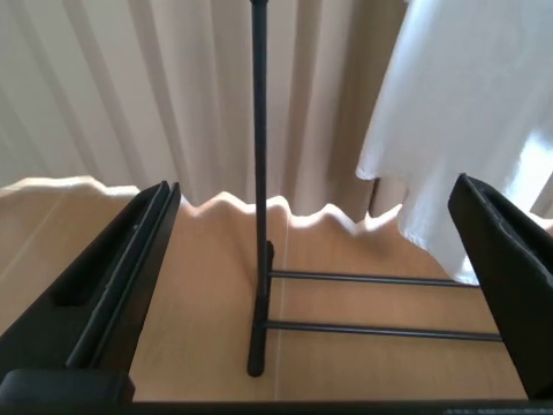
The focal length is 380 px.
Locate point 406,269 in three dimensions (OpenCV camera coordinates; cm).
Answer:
(39.0, 18.4, 112.1)

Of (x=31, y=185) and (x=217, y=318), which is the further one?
(x=31, y=185)

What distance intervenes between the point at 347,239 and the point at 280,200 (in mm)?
260

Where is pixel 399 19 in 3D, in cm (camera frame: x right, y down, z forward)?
(28.0, -43.1, 84.7)

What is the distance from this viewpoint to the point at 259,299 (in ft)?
3.273

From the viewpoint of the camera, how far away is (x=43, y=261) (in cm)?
116.4

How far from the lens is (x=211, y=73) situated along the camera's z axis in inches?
39.31

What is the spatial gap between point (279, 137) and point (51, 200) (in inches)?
34.59

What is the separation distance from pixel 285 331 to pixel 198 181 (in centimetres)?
55.0

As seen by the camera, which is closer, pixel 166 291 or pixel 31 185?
pixel 166 291

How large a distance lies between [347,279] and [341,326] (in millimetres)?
156

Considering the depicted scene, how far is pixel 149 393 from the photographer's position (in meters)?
0.851

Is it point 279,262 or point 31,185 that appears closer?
point 279,262

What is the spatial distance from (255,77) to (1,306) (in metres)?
0.968

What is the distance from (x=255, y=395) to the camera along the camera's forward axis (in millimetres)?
847

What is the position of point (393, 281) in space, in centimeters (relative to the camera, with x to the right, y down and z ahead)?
(33.9, 21.3, 107.9)

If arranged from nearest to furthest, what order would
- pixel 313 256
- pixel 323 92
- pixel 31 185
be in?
pixel 323 92, pixel 313 256, pixel 31 185

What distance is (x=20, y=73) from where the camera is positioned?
108.2cm

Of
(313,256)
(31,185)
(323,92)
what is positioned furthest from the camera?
(31,185)

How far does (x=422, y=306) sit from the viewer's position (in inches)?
40.49

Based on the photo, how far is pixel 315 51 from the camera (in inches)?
36.23

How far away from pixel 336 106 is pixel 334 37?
0.184m

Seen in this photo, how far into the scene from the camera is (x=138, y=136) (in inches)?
45.93
